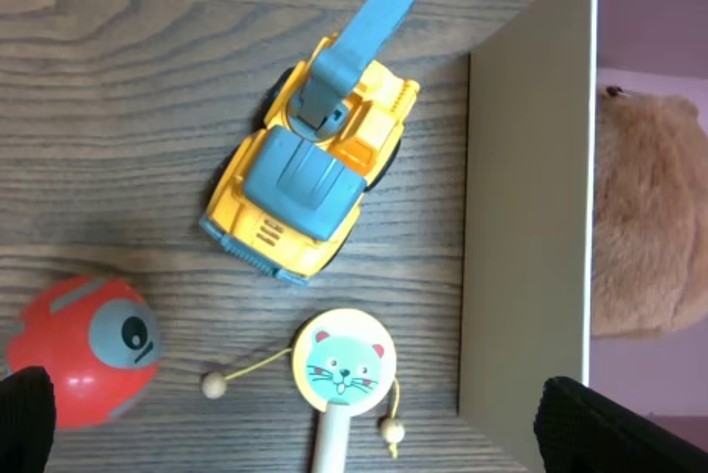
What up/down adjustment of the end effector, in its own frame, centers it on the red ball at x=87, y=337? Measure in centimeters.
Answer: Shift 4 centimeters down.
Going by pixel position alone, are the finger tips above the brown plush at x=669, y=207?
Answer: No.
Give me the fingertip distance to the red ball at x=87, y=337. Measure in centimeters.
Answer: About 11 centimeters from the red ball at x=87, y=337.
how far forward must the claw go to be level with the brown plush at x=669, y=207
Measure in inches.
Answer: Estimated 4 inches.
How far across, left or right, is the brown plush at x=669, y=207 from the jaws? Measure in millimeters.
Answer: Estimate: 139 millimeters to the right.
